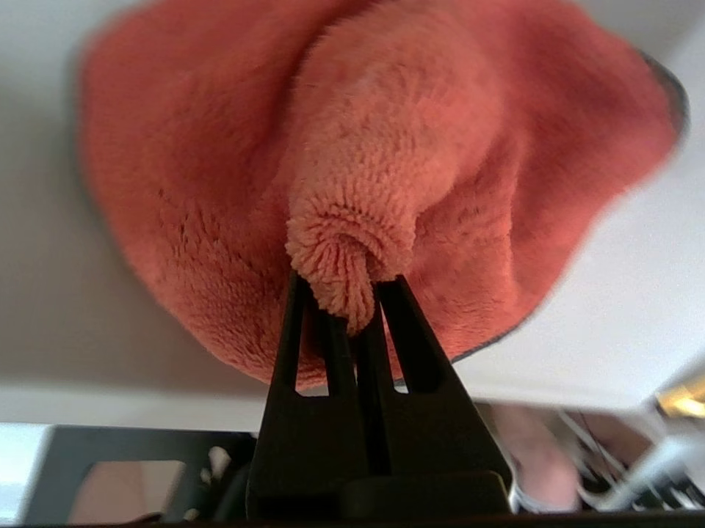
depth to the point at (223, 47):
0.123 metres.
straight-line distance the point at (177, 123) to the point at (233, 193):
0.024 metres.
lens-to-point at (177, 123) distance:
0.124 metres.
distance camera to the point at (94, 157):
0.126 metres.
